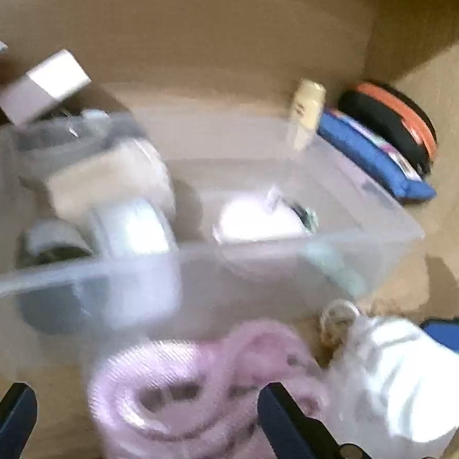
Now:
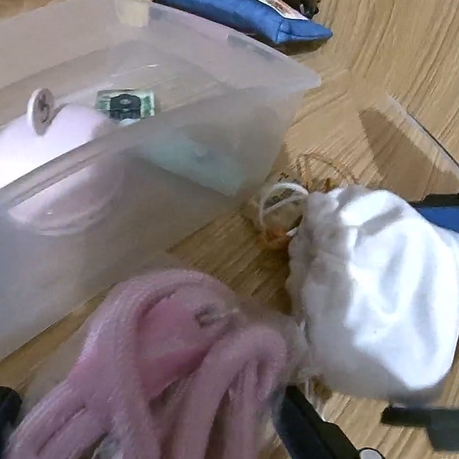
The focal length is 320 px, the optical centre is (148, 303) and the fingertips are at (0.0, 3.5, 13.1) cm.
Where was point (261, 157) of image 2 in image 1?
[372, 278]
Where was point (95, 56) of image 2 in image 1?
[266, 163]
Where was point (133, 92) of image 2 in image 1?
[302, 206]
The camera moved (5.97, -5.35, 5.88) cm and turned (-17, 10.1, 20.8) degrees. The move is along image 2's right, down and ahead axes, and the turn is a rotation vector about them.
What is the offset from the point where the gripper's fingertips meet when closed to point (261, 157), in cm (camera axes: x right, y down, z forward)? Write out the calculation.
Match in image 1: (372, 278)
Lens distortion: too large to triangulate
Depth ≈ 12.2 cm
Right of the camera ≈ 4.9 cm
Down from the camera ≈ -6.3 cm
Offset = (right, down, depth) - fingertips = (4.9, -6.3, 12.2) - (0.0, 3.5, 13.1) = (4.9, -9.8, -0.9) cm
Between the fingers? no
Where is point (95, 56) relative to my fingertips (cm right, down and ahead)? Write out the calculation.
Match in image 1: (266, 163)
Lens distortion: too large to triangulate
Depth ≈ 17.6 cm
Right of the camera ≈ -3.8 cm
Down from the camera ≈ -17.7 cm
Offset = (right, down, depth) - fingertips = (-3.8, -17.7, 17.6) - (0.0, 3.5, 13.1) = (-3.8, -21.2, 4.5) cm
Between the fingers? no
